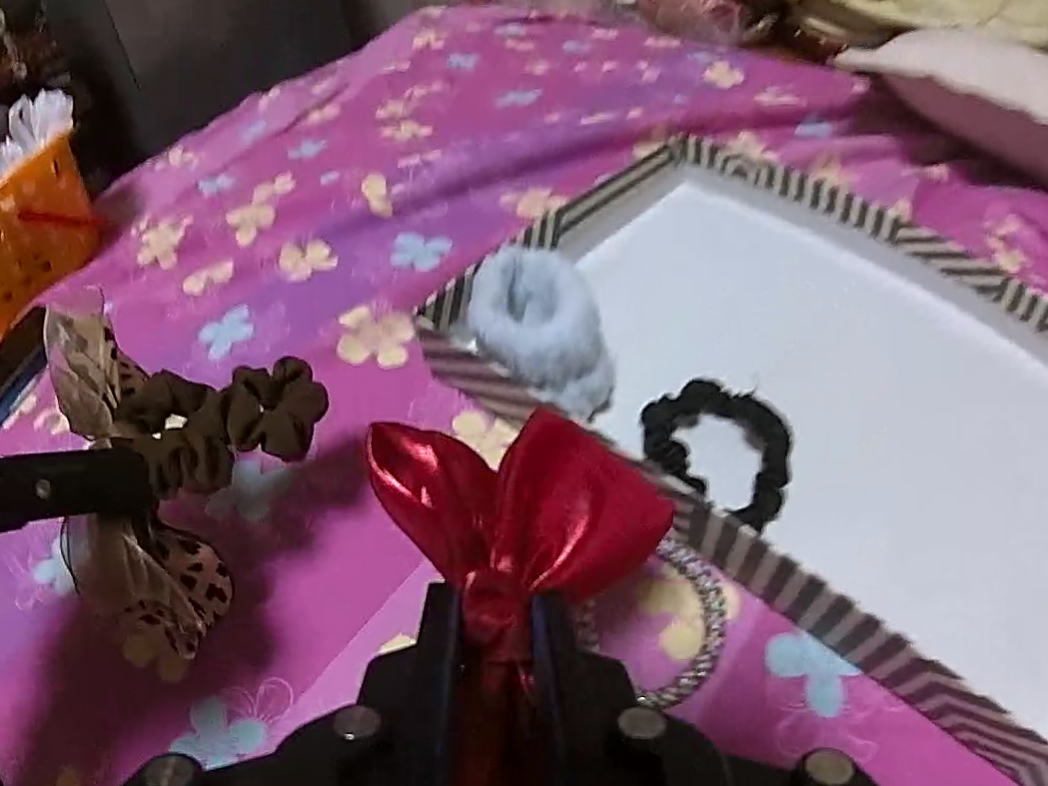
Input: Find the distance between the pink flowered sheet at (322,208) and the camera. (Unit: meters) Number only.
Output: 0.40
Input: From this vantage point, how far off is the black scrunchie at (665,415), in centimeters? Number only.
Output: 23
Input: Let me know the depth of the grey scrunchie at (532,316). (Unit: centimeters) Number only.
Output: 24
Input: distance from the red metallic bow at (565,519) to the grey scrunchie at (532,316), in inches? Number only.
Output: 5
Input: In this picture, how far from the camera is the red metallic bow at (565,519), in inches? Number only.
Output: 5
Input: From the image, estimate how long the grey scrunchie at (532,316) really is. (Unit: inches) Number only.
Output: 3
